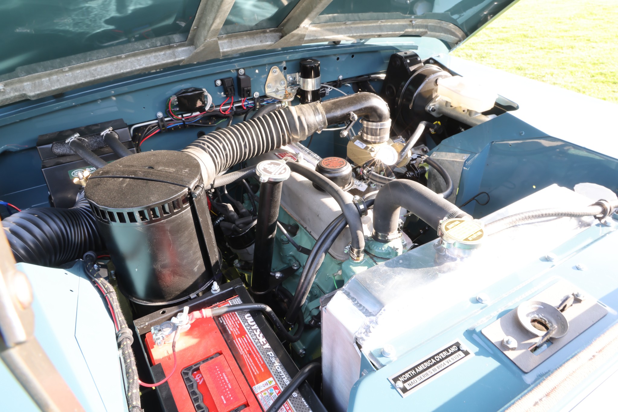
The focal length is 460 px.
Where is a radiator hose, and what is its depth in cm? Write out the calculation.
Pixel: (411, 202)
Edge pixels: (374, 212), (469, 215)
Apparent size = √((469 - 374)² + (215 - 212)²) = 95 px
Real size ≈ 15.1 cm
Distance = focal length × real size / apparent size = 460 × 15.1 / 95 = 73.1 cm
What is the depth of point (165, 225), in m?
0.708
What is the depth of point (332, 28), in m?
1.189
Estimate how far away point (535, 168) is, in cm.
98.8
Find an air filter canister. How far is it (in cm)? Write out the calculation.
Pixel: (156, 225)
Edge pixels: (133, 155), (179, 301)
Apparent size = √((179 - 133)² + (301 - 155)²) = 153 px
Real size ≈ 24.4 cm
Distance = focal length × real size / apparent size = 460 × 24.4 / 153 = 73.4 cm
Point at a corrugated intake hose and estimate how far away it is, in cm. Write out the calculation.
Pixel: (255, 137)
Edge pixels: (197, 159), (323, 112)
Apparent size = √((323 - 197)² + (159 - 112)²) = 134 px
Real size ≈ 26.9 cm
Distance = focal length × real size / apparent size = 460 × 26.9 / 134 = 92.3 cm
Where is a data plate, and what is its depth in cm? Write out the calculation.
Pixel: (428, 368)
Edge pixels: (395, 387), (465, 348)
Apparent size = √((465 - 395)² + (387 - 348)²) = 80 px
Real size ≈ 9.5 cm
Distance = focal length × real size / apparent size = 460 × 9.5 / 80 = 54.6 cm
